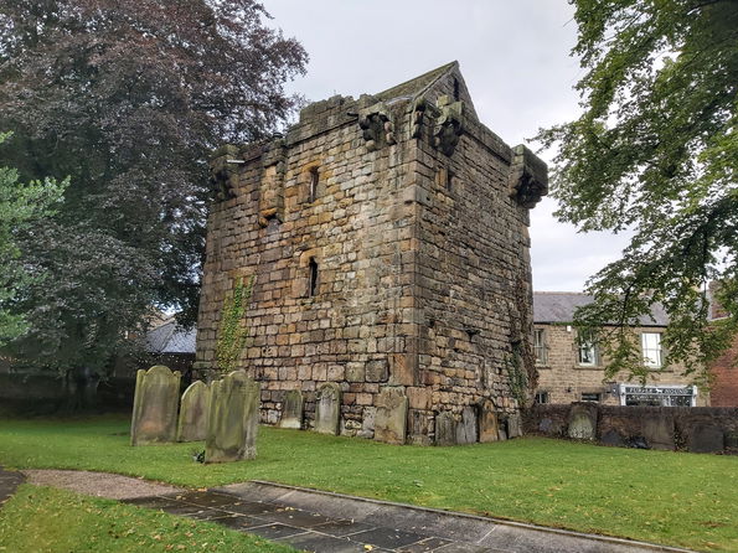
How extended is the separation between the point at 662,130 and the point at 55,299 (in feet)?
44.1

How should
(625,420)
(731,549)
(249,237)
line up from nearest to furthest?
1. (731,549)
2. (625,420)
3. (249,237)

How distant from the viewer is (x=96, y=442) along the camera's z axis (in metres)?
10.4

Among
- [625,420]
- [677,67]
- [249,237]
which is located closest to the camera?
[677,67]

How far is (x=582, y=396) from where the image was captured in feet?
88.4

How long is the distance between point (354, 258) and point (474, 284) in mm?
2935

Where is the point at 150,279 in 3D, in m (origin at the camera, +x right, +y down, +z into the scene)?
(-5.40, 0.08, 13.51)

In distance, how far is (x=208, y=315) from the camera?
14.7 meters

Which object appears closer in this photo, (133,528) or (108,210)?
(133,528)

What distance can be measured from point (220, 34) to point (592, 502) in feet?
56.7

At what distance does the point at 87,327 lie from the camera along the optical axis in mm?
13594

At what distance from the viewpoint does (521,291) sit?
14558mm

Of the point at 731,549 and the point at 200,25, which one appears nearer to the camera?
the point at 731,549

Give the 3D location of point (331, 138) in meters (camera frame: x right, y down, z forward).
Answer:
(-0.88, -3.26, 12.85)

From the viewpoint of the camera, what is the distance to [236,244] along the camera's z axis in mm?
14481

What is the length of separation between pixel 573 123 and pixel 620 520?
9.07m

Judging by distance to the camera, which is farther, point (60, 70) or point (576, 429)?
point (60, 70)

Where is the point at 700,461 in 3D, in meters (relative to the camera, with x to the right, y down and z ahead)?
(5.48, 3.07, 9.02)

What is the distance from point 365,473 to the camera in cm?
673

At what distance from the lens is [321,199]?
501 inches

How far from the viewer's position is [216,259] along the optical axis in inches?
587

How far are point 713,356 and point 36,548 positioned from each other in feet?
41.2

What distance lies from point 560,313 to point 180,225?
19541 millimetres
